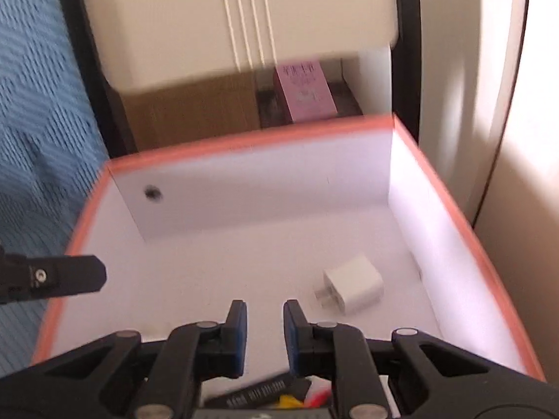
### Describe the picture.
A black two-fingered gripper is over an open white bin with a salmon-coloured rim, which holds a white plug-like block and a few other small items.

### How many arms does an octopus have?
Eight arms

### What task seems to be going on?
A gripper seems to be reaching into an open bin to pick up or place an item.

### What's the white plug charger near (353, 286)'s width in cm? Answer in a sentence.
It's about 5.9 cm across.

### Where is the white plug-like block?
It is inside the white bin with the salmon-coloured rim.

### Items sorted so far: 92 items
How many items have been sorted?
92 items

